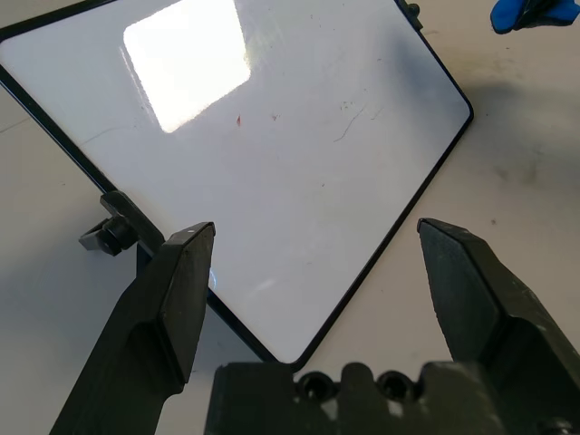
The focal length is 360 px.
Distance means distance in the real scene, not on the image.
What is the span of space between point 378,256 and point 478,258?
0.483ft

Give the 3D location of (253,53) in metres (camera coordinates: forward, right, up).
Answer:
(0.233, -0.025, 0.108)

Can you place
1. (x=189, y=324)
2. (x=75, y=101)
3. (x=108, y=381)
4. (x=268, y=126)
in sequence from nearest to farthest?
(x=108, y=381), (x=189, y=324), (x=75, y=101), (x=268, y=126)

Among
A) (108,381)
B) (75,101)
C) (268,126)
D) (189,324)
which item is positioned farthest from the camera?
(268,126)

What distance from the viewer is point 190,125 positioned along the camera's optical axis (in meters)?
0.20

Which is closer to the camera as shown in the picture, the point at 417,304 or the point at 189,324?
the point at 189,324

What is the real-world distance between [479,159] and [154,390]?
11.80 inches

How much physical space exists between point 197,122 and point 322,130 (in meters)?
0.08

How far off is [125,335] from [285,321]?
131 millimetres

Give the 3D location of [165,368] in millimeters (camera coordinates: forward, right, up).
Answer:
(81, -29, -34)

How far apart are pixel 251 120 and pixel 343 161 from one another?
0.07 m

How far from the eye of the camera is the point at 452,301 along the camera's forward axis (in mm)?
93

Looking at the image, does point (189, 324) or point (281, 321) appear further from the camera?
point (281, 321)

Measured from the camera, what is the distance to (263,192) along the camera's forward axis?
209 millimetres

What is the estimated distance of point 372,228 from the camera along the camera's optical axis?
23.9 centimetres

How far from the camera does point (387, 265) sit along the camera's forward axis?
23.0 cm

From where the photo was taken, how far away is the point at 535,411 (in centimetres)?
6.8

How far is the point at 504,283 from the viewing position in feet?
0.26

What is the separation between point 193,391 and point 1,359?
111mm

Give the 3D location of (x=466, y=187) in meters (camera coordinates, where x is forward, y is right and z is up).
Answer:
(0.275, 0.134, 0.025)

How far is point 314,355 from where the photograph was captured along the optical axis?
0.19 m

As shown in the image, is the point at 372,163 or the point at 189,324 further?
the point at 372,163

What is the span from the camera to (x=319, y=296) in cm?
20.7
